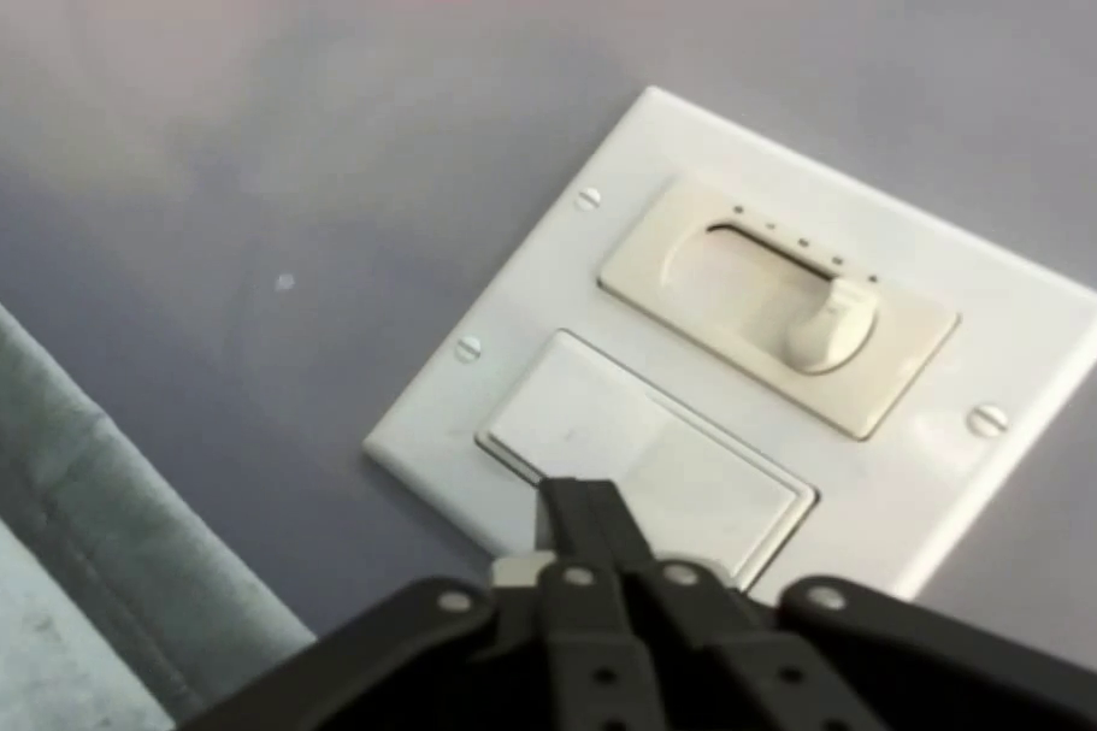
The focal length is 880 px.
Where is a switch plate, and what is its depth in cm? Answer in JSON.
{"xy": [909, 483], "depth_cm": 16.8}
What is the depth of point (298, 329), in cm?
22.7
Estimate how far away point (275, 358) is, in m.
0.227
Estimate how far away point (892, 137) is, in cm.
19.5
